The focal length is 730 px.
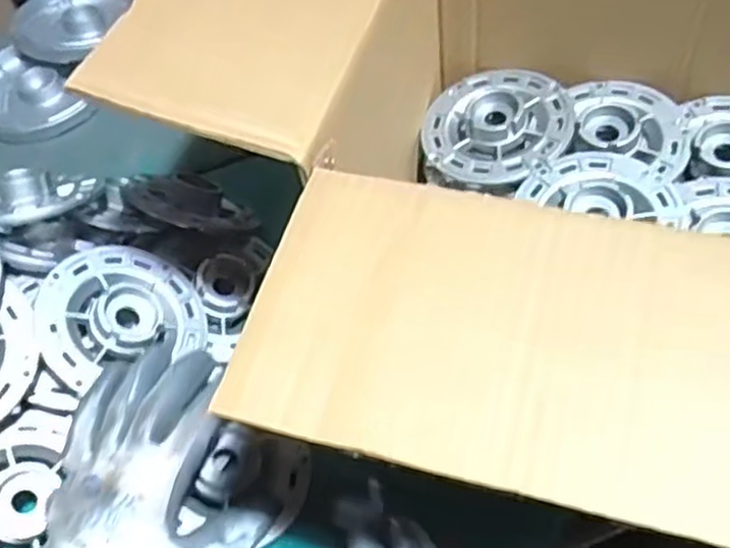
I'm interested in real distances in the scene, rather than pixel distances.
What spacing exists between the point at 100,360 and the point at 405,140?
0.860ft

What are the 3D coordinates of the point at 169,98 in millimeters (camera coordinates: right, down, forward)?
(-98, -88, 366)

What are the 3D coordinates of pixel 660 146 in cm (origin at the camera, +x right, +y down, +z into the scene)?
(20.9, -9.1, 51.8)

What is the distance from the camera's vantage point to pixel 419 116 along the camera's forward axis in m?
0.549

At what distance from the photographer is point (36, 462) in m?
0.465

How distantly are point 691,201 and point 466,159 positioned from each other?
0.511 ft

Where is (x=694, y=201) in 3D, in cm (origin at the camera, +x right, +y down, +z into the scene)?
(22.0, -4.8, 48.6)

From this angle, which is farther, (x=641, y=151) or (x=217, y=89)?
(x=641, y=151)

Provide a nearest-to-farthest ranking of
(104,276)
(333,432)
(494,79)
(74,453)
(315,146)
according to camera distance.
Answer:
(333,432), (315,146), (74,453), (104,276), (494,79)

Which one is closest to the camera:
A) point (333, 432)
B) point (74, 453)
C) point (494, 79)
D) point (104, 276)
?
point (333, 432)

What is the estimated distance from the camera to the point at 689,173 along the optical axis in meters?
0.509

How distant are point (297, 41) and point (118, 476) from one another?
255 mm

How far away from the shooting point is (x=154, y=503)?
15.49 inches

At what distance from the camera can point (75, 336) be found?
1.549 feet

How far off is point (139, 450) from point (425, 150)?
293mm

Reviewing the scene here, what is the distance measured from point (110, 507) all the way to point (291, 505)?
4.61 inches

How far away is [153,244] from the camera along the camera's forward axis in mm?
568

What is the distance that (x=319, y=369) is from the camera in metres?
0.288

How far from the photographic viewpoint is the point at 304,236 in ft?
1.059

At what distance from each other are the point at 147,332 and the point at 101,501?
4.88 inches

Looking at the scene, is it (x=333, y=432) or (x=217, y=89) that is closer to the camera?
(x=333, y=432)

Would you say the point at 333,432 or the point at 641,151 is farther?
the point at 641,151

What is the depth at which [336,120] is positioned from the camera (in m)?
0.385
